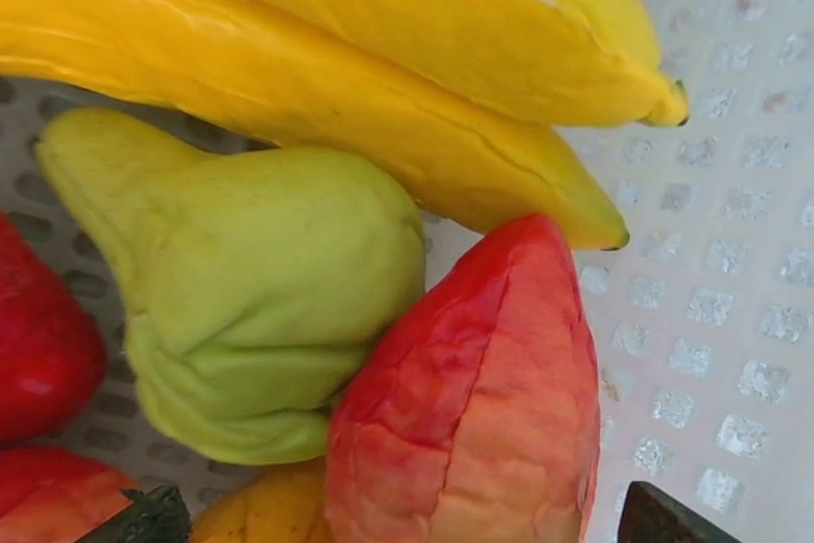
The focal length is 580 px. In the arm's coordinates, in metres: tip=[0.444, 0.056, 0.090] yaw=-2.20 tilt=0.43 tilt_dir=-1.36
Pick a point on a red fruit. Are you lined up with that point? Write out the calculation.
Red fruit: at (463, 444)
Going straight down, the gripper lands at: (404, 515)
Offset right in the picture ≈ 0.006 m
Offset up in the picture ≈ 0.016 m
Picture right, in the arm's axes = (cos(yaw), sin(yaw)) = (cos(-2.20), sin(-2.20)) = (-0.589, -0.808)
Picture up, in the arm's axes = (-sin(yaw), cos(yaw)) = (0.808, -0.589)
Move = offset right · picture right + offset up · picture up = 0.006 · (-0.589, -0.808) + 0.016 · (0.808, -0.589) = (0.009, -0.014) m
Goal = tip + move = (0.444, 0.056) + (0.009, -0.014) = (0.453, 0.042) m
Distance to move = √(0.009² + (-0.014)²) = 0.017 m
Lined up (within 0.02 m)? 0.017 < 0.02, so yes
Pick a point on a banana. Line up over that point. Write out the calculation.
Banana: at (126, 24)
Going straight down, the gripper lands at: (404, 515)
Offset right in the picture ≈ -0.042 m
Offset up in the picture ≈ 0.085 m
Picture right, in the arm's axes = (cos(yaw), sin(yaw)) = (cos(-2.20), sin(-2.20)) = (-0.589, -0.808)
Picture up, in the arm's axes = (-sin(yaw), cos(yaw)) = (0.808, -0.589)
Move = offset right · picture right + offset up · picture up = -0.042 · (-0.589, -0.808) + 0.085 · (0.808, -0.589) = (0.093, -0.016) m
Goal = tip + move = (0.444, 0.056) + (0.093, -0.016) = (0.537, 0.040) m
Distance to move = √(0.093² + (-0.016)²) = 0.094 m
Lined up before the move (within 0.02 m)? 0.094 ≥ 0.02, so no
